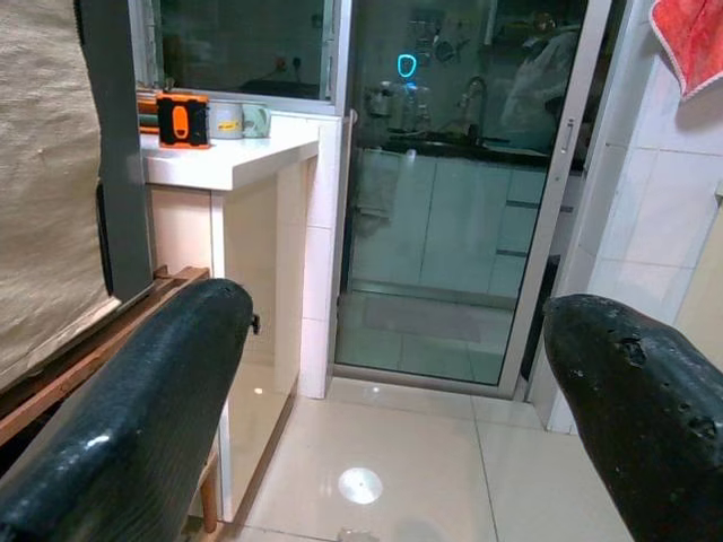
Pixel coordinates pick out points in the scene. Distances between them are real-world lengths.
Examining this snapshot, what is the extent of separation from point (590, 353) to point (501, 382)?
4.612 ft

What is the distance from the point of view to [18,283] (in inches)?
14.27

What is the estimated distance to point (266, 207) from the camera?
2.792 ft

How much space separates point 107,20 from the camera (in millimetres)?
444

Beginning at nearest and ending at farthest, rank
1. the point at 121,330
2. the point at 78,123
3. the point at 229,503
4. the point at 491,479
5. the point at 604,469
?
1. the point at 604,469
2. the point at 78,123
3. the point at 121,330
4. the point at 229,503
5. the point at 491,479

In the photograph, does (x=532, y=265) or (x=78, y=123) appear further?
(x=532, y=265)

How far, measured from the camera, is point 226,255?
69.9 centimetres

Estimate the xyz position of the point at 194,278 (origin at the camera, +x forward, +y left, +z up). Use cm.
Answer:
(65.5, 24.2, -2.1)

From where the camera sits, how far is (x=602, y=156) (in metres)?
1.123

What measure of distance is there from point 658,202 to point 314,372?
0.960 meters

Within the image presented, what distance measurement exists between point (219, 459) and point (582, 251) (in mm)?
972

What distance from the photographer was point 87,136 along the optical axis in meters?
0.417

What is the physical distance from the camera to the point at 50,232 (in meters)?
0.390

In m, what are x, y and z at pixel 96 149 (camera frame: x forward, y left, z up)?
(0.431, 0.253, 0.108)

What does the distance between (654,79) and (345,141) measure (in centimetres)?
70.1

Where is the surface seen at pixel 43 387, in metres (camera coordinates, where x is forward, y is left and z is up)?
(0.402, 0.284, -0.111)

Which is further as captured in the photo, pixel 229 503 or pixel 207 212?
pixel 229 503

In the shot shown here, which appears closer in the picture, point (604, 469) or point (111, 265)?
point (604, 469)

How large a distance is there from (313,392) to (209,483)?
50.4 centimetres

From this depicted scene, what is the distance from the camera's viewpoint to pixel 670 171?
1.031 m

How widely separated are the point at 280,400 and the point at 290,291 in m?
0.272

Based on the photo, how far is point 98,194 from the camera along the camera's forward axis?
450mm

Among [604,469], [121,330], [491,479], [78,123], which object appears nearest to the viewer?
[604,469]
